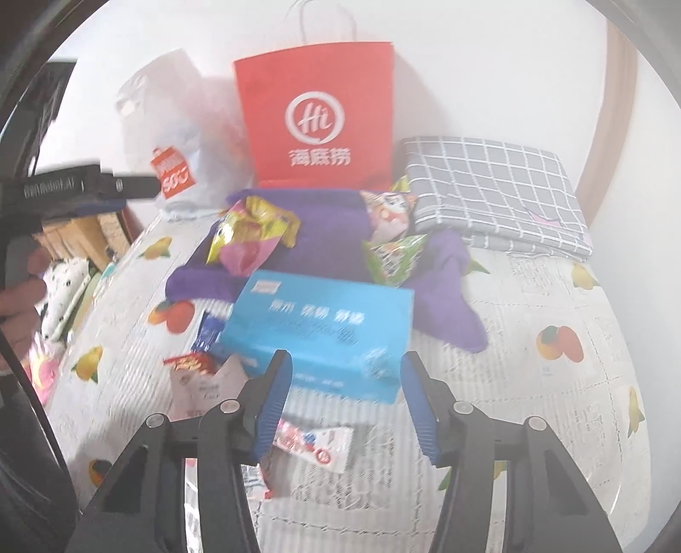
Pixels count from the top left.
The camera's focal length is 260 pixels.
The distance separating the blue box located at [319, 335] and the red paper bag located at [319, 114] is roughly 12.0 inches.
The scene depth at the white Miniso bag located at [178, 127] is 11.3 inches.
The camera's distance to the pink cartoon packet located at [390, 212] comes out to 12.1 inches.
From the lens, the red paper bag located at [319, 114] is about 12.2 inches away.
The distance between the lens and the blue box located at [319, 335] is 7.7 inches.
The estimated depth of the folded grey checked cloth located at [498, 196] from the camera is 13.6 inches.
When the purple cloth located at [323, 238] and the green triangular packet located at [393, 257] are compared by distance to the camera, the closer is the green triangular packet.
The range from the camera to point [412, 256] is 10.8 inches.
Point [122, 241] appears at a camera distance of 24.4 inches.
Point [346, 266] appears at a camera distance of 12.7 inches.
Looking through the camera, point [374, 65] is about 9.8 inches away.
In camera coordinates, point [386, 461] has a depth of 7.0 inches.
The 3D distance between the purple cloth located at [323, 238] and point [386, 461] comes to 11.3 inches.
